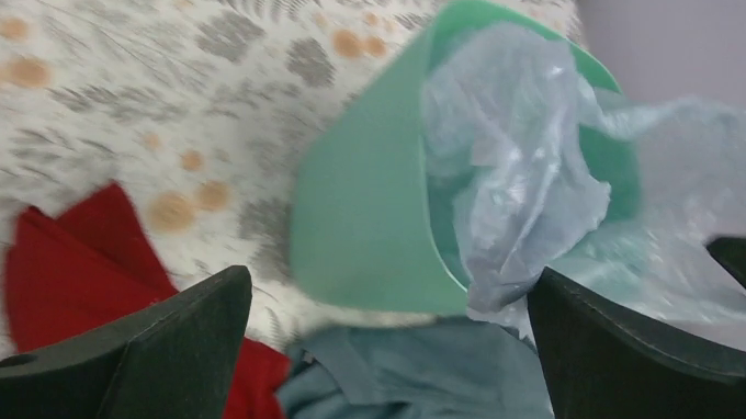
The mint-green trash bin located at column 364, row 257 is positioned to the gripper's left.
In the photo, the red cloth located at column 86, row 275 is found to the left of the gripper.
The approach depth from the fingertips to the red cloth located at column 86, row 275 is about 0.095 meters.
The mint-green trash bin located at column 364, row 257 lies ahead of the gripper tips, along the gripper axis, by 0.110 meters.
